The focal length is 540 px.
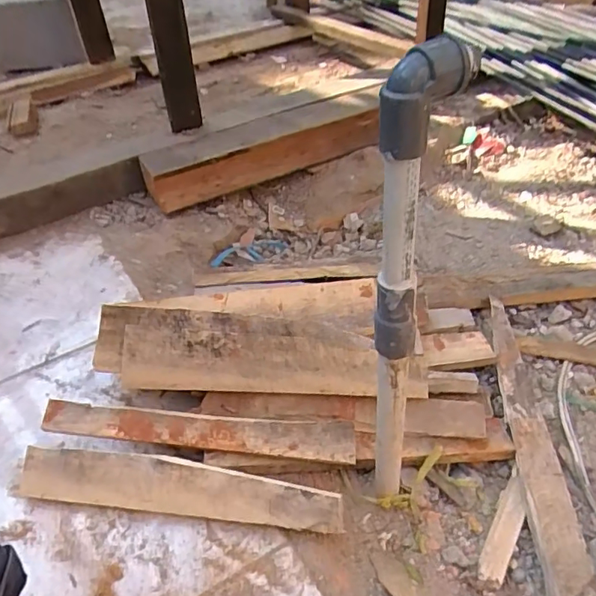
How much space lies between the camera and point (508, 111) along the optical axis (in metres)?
1.451

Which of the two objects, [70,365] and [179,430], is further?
[70,365]

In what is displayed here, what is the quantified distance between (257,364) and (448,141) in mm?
910

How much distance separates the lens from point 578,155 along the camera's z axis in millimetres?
1281

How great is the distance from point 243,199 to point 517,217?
0.560 metres

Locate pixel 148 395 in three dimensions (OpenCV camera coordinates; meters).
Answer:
(-0.190, 0.124, 0.689)

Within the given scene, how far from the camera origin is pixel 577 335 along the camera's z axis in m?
0.825

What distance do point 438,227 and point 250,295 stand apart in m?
0.548

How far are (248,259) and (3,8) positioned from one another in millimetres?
1591

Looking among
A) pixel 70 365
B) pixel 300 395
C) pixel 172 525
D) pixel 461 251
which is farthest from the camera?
pixel 461 251

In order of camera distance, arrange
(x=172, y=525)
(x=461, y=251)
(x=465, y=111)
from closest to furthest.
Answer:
(x=172, y=525) → (x=461, y=251) → (x=465, y=111)

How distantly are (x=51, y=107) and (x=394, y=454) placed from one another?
63.51 inches

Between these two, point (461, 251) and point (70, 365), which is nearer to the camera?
point (70, 365)

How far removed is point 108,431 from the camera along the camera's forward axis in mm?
598

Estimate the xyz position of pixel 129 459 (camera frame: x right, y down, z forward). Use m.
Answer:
(-0.181, 0.173, 0.581)

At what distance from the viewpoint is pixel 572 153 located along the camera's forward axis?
1289 millimetres

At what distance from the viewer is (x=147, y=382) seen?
0.615 m

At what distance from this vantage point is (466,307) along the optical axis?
0.859m

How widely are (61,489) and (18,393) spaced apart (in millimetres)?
206

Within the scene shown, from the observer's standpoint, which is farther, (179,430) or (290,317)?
(290,317)

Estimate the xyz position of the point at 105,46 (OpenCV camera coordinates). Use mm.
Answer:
(-664, -868, 1870)

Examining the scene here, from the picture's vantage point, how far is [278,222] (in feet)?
3.576

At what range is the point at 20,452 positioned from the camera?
0.652m
